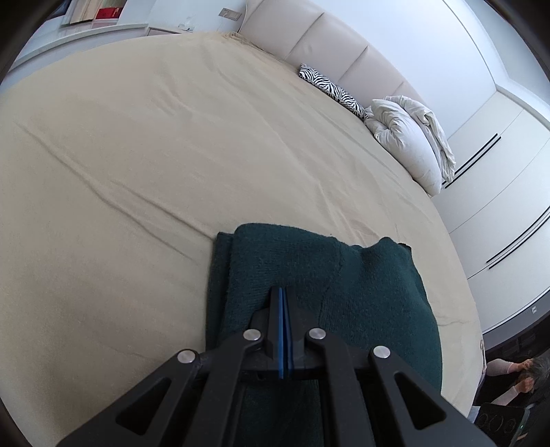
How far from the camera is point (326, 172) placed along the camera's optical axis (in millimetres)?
323

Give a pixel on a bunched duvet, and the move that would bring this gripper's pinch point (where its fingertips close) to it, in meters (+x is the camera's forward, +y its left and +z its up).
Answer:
[409,138], offset (0.745, -0.735, 0.560)

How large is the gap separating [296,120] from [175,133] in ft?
0.949

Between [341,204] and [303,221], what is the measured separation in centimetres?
10.2

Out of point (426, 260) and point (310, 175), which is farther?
point (426, 260)

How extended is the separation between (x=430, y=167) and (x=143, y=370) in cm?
143.6

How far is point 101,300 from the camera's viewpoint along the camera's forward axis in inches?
3.22

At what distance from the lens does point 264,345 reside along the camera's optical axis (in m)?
0.076

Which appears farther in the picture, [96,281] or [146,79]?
[146,79]

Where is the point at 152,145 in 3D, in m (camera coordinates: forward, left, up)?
(0.158, 0.112, 0.083)

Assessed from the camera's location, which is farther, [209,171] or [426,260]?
[426,260]

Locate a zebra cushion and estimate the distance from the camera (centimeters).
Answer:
[330, 88], 112.3 centimeters

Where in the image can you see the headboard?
(327, 38)

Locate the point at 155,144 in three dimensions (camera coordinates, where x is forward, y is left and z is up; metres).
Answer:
(0.160, 0.110, 0.084)

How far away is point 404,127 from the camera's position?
0.867m

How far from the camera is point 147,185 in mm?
136

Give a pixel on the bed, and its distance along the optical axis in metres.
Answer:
[172,155], 0.165 metres

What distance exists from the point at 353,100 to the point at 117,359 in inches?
64.47

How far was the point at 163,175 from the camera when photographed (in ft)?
0.489

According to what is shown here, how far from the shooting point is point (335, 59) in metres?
1.123

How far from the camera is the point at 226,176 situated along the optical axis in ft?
0.621

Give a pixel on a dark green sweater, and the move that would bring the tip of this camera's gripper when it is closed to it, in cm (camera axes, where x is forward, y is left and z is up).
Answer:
[309,275], offset (0.1, -2.3, 0.9)
